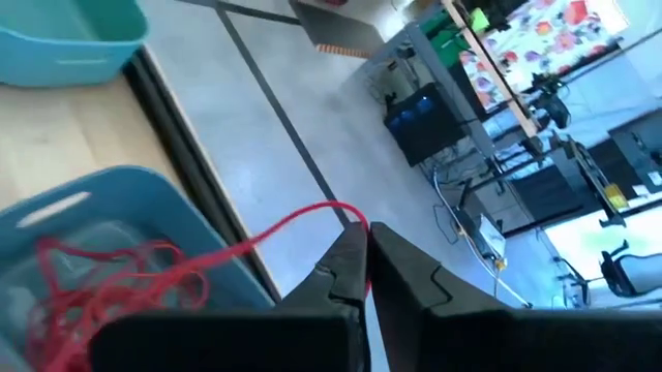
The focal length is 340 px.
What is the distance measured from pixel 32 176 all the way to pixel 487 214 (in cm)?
328.2

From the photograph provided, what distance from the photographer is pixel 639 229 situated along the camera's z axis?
3.524 metres

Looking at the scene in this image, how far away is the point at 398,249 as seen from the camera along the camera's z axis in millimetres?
83

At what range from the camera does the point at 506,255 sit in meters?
3.081

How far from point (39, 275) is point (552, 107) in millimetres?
3016

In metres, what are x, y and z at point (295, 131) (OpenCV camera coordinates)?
(-0.187, -0.294, 1.851)

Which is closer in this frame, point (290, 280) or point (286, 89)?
point (290, 280)

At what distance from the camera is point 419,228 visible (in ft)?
7.572

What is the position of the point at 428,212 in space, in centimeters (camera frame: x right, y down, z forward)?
(74.7, 20.4, 252.4)

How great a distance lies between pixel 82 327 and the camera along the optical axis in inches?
7.41

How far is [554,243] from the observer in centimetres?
401.5

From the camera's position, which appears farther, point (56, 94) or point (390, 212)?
point (390, 212)

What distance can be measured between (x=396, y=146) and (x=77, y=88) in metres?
2.528

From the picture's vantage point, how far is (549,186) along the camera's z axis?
10.785 ft

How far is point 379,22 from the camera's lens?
377.5 cm

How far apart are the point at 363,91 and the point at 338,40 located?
501 mm

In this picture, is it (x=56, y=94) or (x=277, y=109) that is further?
(x=277, y=109)
